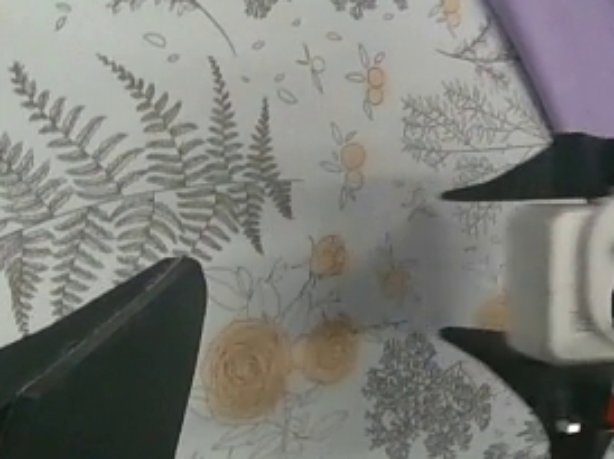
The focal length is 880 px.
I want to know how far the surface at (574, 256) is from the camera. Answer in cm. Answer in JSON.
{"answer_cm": 21.7}
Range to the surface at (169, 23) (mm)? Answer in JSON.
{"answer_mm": 319}
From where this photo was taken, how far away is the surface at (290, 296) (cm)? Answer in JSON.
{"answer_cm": 35.7}
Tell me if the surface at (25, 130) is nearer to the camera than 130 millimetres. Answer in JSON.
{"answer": false}
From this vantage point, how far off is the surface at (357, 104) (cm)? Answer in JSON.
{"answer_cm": 37.2}
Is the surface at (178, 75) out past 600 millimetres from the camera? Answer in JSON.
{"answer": false}
